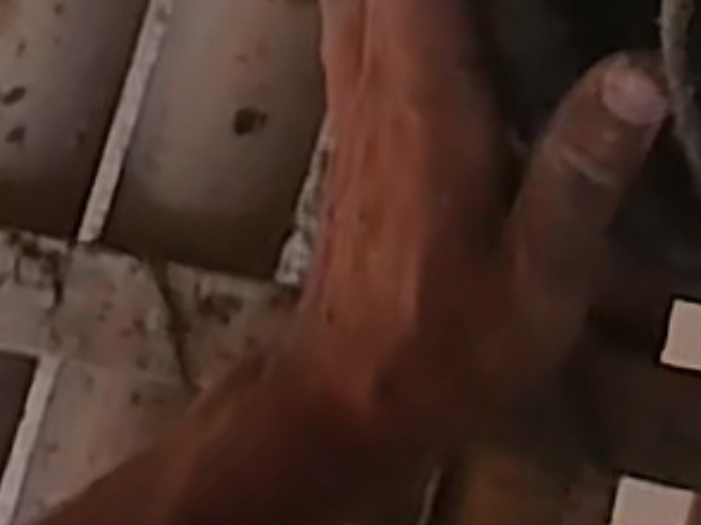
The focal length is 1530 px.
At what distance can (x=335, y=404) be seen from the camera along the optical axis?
354 millimetres

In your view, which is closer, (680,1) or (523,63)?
(680,1)

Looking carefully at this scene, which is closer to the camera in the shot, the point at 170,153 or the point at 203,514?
the point at 203,514

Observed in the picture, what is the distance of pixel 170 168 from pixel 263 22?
58 millimetres

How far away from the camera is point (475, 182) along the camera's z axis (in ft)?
1.118

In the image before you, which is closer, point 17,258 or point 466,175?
point 466,175

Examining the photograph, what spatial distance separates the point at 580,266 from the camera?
0.337m

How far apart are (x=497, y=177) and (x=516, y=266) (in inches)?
0.82

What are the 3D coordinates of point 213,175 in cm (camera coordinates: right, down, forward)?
(-4.6, -2.9, 51.7)

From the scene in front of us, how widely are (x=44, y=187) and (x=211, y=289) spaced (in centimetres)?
7.7

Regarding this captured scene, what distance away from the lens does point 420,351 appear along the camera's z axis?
34.2 cm

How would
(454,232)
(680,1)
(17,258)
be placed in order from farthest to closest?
1. (17,258)
2. (454,232)
3. (680,1)

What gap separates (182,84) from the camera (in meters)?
0.518

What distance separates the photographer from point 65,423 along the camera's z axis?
1.752 feet

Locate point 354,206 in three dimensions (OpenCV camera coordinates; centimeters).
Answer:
(0.1, -1.3, 35.6)

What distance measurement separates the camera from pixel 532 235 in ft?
1.108

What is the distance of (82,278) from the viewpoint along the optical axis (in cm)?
48.9

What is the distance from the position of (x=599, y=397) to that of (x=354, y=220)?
0.542ft

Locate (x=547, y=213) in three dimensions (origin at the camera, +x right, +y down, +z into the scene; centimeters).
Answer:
(4.3, -1.1, 33.6)

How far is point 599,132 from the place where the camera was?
0.333m

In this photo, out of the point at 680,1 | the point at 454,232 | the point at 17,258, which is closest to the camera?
the point at 680,1

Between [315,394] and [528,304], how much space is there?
0.179 ft

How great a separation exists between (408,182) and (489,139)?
0.068 feet
